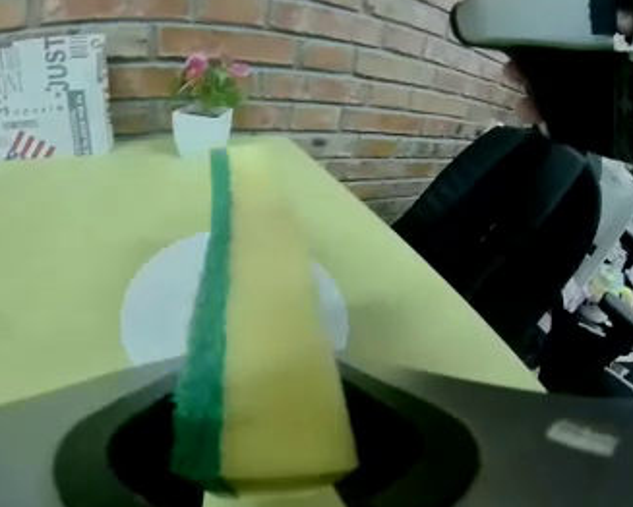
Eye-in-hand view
- Checking: how far is the plate at (151, 314) from my camera right now?
- 6.8 in
- Point (117, 132) — depth?
- 14.7 in
- Determine the distance from the plate at (151, 314) to point (283, 117).
- 17.7 in
- Compared with point (180, 95), is point (455, 151) closer to the camera? Return a boolean.
- false
- Camera-to-point (510, 343) range?
- 18.1 in
